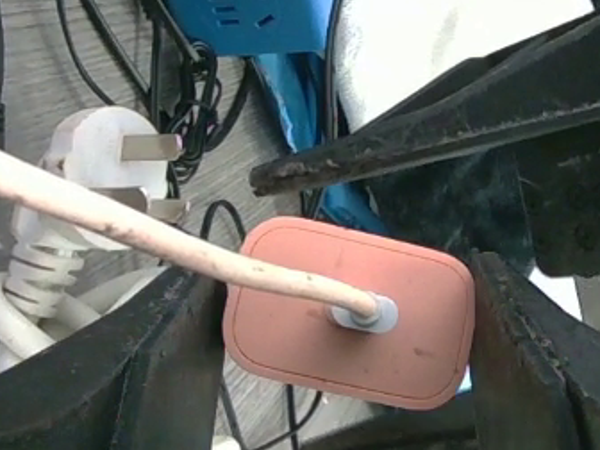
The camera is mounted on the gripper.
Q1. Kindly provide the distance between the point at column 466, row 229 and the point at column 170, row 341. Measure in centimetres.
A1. 30.9 cm

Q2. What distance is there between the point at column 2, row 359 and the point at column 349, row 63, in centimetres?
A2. 21.0 cm

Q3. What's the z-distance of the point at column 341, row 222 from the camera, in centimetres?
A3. 44.1 cm

